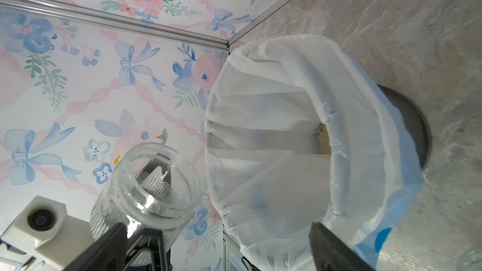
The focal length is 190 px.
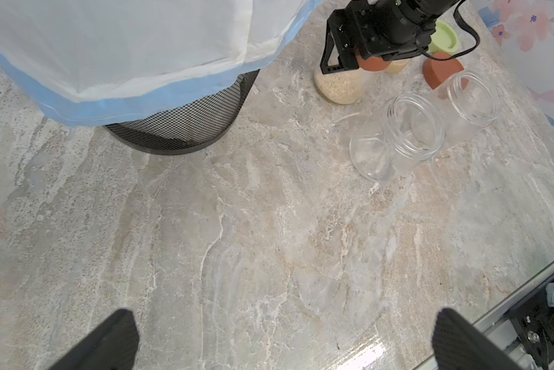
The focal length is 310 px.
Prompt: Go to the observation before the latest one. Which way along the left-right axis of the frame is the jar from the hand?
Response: Left.

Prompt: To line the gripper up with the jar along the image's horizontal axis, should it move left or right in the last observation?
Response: Right.

